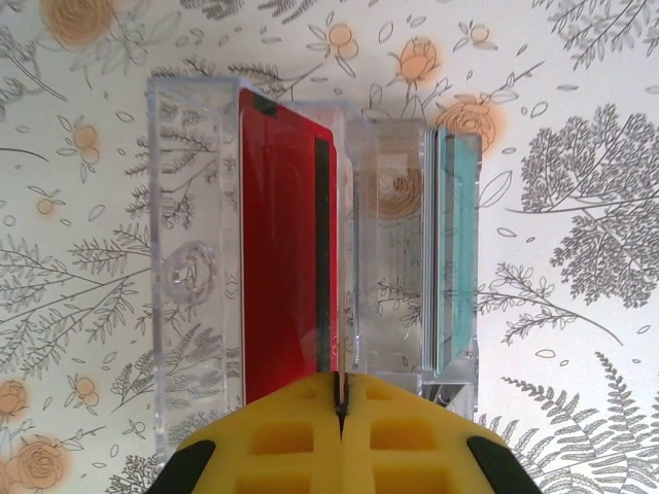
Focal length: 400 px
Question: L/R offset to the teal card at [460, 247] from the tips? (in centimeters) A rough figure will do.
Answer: Right by 4 centimetres

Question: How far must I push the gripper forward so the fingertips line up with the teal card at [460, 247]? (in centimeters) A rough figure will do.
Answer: 6 centimetres

